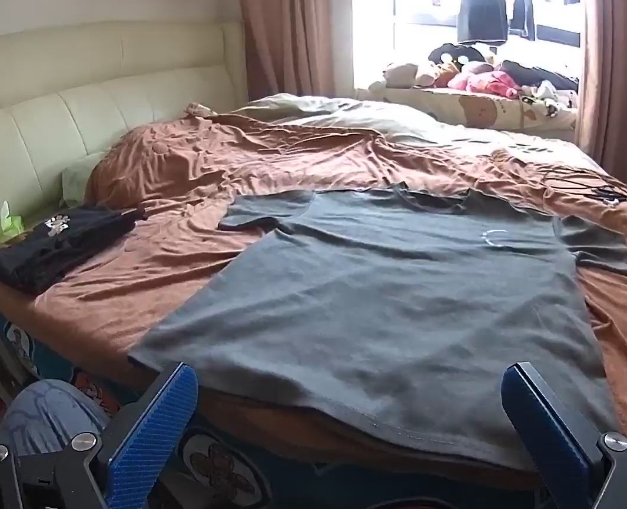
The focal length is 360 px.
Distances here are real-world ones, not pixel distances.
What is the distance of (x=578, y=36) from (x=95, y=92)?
3282 millimetres

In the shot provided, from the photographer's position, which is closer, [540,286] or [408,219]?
[540,286]

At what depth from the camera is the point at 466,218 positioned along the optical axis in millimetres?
819

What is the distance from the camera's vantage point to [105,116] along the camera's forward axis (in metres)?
1.28

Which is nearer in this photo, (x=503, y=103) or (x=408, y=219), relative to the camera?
(x=408, y=219)

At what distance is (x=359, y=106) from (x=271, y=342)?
1.54m

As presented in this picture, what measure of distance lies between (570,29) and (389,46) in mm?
1572

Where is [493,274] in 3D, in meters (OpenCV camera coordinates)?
(0.304, 0.033, 0.583)

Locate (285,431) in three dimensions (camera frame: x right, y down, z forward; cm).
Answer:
(-3.3, 19.1, 37.2)

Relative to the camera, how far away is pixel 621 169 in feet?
5.02

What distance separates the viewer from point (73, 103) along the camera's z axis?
112.8cm

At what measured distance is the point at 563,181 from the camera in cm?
101.1

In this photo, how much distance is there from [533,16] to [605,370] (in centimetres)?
262.7

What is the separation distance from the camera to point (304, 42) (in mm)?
1964

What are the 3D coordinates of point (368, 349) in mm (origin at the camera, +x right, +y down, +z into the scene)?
(67, 117, 445)

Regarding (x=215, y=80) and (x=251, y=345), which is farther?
(x=215, y=80)

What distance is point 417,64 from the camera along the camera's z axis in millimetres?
1915

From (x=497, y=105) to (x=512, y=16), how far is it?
87.8cm

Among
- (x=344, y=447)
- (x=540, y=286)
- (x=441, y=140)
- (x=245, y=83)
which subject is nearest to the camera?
(x=344, y=447)

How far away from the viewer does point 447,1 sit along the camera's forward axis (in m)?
1.95

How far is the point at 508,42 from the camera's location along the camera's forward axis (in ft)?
6.87

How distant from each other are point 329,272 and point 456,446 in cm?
36.7

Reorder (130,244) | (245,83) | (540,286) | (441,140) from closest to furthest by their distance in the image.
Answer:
1. (540,286)
2. (130,244)
3. (441,140)
4. (245,83)
